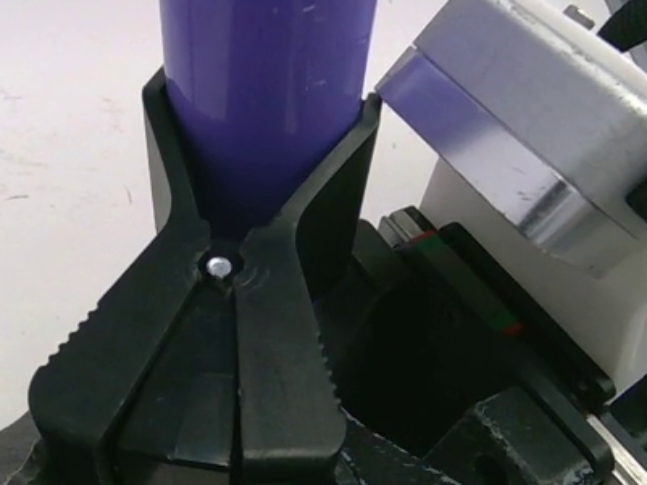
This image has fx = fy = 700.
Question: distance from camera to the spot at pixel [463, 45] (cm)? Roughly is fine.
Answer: 12 centimeters

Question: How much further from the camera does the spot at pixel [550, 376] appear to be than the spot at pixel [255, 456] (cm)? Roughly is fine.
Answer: 7 centimeters

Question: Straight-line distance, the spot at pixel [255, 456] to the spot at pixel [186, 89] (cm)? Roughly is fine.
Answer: 7 centimeters

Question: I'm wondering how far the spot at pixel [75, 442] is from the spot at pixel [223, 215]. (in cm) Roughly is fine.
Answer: 6 centimeters

